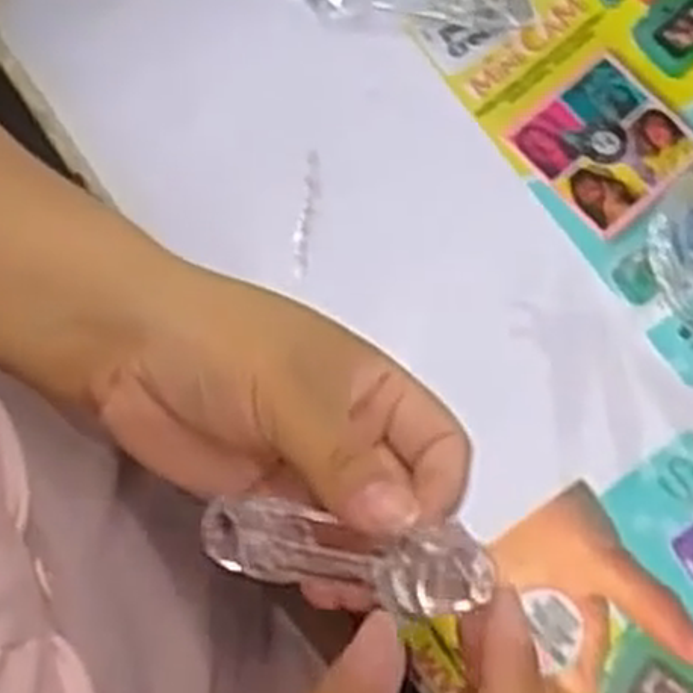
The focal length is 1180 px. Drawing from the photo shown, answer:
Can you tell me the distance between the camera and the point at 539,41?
0.49 meters

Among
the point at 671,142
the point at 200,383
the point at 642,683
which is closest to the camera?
the point at 200,383

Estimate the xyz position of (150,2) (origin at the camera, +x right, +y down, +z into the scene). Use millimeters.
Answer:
(-85, -150, 503)

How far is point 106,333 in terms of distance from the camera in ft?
1.18

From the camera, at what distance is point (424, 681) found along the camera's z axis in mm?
433

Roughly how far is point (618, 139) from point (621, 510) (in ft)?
0.49

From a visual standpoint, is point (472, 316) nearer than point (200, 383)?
No

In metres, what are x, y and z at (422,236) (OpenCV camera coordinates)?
(0.031, -0.045, 0.475)

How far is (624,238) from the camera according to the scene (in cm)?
47.1

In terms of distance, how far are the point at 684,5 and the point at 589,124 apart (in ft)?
0.23

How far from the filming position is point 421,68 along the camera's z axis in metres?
0.49

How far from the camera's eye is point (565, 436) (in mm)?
452

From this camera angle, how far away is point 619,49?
1.614 ft

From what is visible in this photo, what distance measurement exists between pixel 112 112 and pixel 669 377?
248 mm

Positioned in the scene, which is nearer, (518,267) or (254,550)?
(254,550)

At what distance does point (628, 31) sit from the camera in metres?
0.49

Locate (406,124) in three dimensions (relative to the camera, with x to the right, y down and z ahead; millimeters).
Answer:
(25, -93, 487)

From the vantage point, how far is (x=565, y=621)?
435 millimetres

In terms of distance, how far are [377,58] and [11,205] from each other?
18.6cm

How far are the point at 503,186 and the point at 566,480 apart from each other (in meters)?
0.12

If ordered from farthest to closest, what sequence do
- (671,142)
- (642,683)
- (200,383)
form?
(671,142) → (642,683) → (200,383)

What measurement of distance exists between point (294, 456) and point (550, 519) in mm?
141
